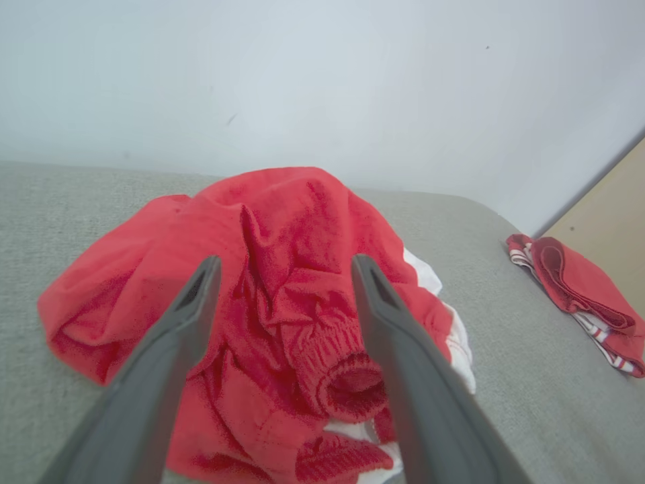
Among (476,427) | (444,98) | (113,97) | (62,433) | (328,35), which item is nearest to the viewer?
(476,427)

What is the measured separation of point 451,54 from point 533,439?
0.519 meters

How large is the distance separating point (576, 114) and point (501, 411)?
0.801 metres

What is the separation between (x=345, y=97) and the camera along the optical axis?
0.485 metres

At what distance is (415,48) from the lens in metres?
0.491

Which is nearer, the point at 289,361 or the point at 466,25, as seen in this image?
the point at 289,361

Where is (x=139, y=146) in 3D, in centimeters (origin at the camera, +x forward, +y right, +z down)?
(38.5, -22.6, -12.0)

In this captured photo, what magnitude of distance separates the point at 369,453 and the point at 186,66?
40.1 cm

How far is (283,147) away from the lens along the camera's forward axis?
0.491 m

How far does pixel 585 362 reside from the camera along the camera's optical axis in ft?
1.183

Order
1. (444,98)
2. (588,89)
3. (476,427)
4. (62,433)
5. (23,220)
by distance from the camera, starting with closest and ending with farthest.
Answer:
(476,427) < (62,433) < (23,220) < (444,98) < (588,89)

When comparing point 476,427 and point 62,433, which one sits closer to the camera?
point 476,427

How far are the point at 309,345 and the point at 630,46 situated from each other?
93.8cm

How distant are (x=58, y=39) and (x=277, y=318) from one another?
352 mm

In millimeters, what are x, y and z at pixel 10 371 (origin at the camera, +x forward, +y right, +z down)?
(119, -132, 55)

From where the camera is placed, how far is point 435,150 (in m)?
0.658

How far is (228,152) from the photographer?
45.1 cm

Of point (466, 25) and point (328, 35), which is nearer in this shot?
point (328, 35)

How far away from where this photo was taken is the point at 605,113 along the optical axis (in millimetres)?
820

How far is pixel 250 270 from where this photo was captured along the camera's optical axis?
0.164 metres

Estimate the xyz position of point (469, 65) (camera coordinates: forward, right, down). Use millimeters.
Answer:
(558, 235, -284)

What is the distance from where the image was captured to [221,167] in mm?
461

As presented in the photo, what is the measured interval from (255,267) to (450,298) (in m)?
0.237
